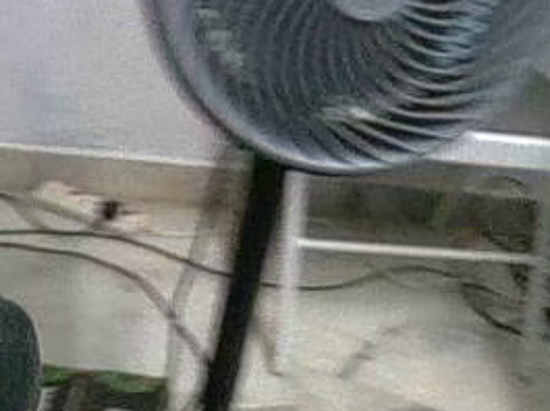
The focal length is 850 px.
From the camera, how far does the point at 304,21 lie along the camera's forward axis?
0.514 metres

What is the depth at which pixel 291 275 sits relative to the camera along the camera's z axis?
3.845ft

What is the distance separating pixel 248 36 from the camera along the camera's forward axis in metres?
0.515

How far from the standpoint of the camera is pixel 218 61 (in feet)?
1.690

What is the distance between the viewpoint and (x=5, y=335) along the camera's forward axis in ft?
0.292

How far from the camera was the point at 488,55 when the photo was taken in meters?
0.536

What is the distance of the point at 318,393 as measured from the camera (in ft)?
3.814

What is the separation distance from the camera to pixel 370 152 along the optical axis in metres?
0.544

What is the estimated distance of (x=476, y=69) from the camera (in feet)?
1.764
